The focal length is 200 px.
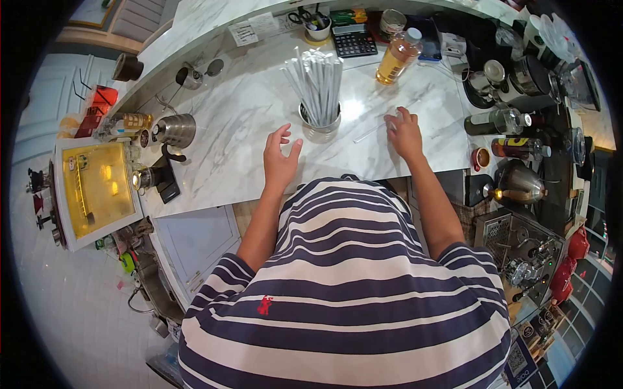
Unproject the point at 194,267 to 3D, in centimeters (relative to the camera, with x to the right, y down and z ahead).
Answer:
(-69.2, 37.5, 94.2)

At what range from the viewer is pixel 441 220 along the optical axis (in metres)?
0.335

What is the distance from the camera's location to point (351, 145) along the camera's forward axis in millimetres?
566

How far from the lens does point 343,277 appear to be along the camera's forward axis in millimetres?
208

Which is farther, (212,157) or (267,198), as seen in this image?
(212,157)

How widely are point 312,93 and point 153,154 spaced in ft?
2.354

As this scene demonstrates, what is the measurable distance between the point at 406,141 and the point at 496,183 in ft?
1.423

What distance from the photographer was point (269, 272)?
0.796 feet

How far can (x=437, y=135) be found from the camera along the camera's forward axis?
0.521 meters

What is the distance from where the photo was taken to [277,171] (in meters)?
0.430

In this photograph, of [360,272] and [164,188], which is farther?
[164,188]

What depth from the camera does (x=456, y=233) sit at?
0.315m

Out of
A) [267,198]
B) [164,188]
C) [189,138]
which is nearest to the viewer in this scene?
[267,198]

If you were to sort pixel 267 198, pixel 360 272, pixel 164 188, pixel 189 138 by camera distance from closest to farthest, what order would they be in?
pixel 360 272 < pixel 267 198 < pixel 189 138 < pixel 164 188

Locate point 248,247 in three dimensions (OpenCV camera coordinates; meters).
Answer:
(-0.153, 0.102, 0.423)

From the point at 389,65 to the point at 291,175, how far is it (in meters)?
0.368

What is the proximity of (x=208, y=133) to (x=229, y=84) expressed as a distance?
7.33 inches

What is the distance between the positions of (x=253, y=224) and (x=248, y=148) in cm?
28.8

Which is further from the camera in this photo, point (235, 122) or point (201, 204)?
point (201, 204)

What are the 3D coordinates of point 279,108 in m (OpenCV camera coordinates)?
(-0.113, -0.289, 0.566)

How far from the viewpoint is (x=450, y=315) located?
14.7 centimetres

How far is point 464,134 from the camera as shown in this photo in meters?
0.506

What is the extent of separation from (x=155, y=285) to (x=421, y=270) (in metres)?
1.536
